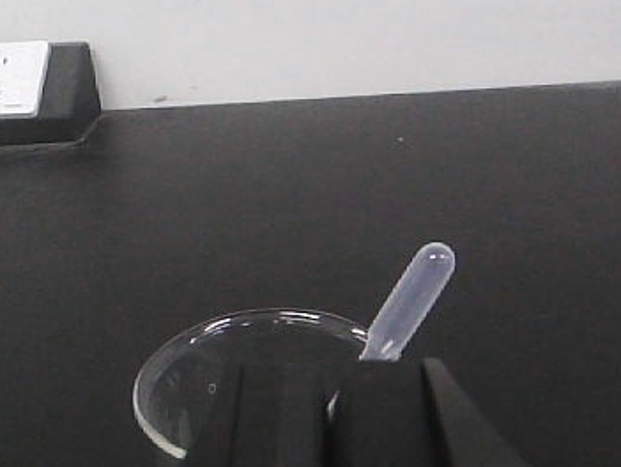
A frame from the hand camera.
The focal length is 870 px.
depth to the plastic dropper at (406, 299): 9 in
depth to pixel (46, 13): 32 in
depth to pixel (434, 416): 4 in
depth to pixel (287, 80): 33 in
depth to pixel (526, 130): 28 in
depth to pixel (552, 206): 23 in
